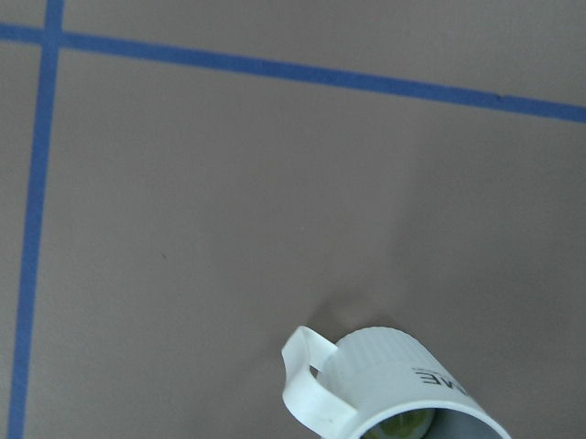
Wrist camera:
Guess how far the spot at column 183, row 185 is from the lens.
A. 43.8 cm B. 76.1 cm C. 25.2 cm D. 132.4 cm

C. 25.2 cm

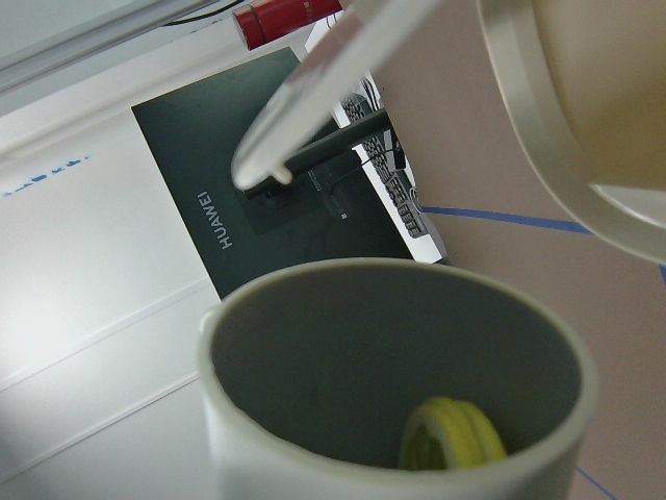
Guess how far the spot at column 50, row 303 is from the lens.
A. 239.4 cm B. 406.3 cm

A. 239.4 cm

